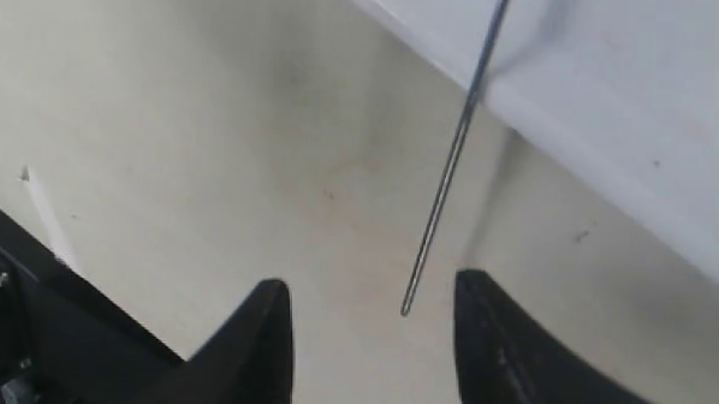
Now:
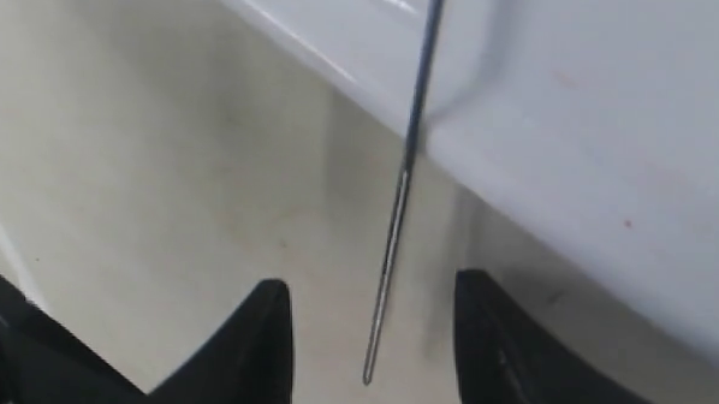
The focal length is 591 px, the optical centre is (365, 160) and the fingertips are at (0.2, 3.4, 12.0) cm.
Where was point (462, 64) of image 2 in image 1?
[524, 26]
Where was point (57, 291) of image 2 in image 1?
[89, 250]
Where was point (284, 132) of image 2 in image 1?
[347, 89]
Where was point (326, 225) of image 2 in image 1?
[378, 175]
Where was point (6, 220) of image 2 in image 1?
[43, 178]
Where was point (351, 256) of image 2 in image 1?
[398, 202]
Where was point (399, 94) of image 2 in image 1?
[466, 52]
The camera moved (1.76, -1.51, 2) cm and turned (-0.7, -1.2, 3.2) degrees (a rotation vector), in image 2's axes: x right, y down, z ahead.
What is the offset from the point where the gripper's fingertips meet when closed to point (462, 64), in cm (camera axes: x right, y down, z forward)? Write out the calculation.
Match in image 1: (524, 26)
Lens distortion: small
Corrected for the turn = (524, 26) rotated by (0.7, 1.2, -3.2) degrees = (530, 8)
Shift in x = 530 - 462 = 68 px
Pixels from centre = 530 - 365 = 165 px
Depth = (focal length * move right - pixels from centre * move ahead) / shift = (591 * 1.76 - 165 * 2) / 68 = (1040.16 - 330) / 68 = 710.16 / 68 = 10.4 cm
Right of the camera = (x - centre x) * depth / focal length = (462 - 365) * 10.4 / 591 = 1.7 cm
Down from the camera = (y - centre y) * depth / focal length = (64 - 160) * 10.4 / 591 = -1.7 cm
Offset = (right, down, depth) - fingertips = (1.7, -1.7, 10.4) - (0.2, 3.4, 12.0) = (1.5, -5.1, -1.6) cm
Between the fingers? no
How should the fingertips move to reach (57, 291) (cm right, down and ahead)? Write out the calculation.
Match in image 1: (89, 250)
Lens distortion: small
Corrected for the turn = (89, 250) rotated by (0.7, 1.2, -3.2) degrees = (110, 257)
Shift in x = 110 - 57 = 53 px
Pixels from centre = 110 - 365 = -255 px
Depth = (focal length * move right - pixels from centre * move ahead) / shift = (591 * 1.76 - (-255) * 2) / 53 = (1040.16 - (-510)) / 53 = 1550.16 / 53 = 29.2 cm
Right of the camera = (x - centre x) * depth / focal length = (57 - 365) * 29.2 / 591 = -15.2 cm
Down from the camera = (y - centre y) * depth / focal length = (291 - 160) * 29.2 / 591 = 6.5 cm
Offset = (right, down, depth) - fingertips = (-15.2, 6.5, 29.2) - (0.2, 3.4, 12.0) = (-15.4, 3.1, 17.2) cm
Between the fingers? no
